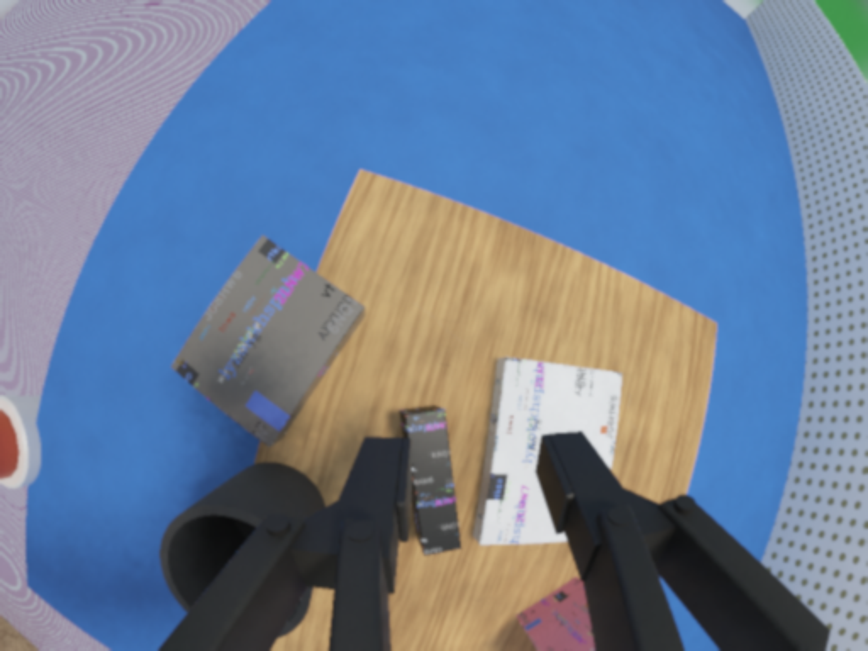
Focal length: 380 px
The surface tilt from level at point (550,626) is 90 degrees.
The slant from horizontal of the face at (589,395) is 0 degrees.
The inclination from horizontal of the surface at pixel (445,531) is 0 degrees.
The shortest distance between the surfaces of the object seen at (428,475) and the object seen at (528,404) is 20 mm.
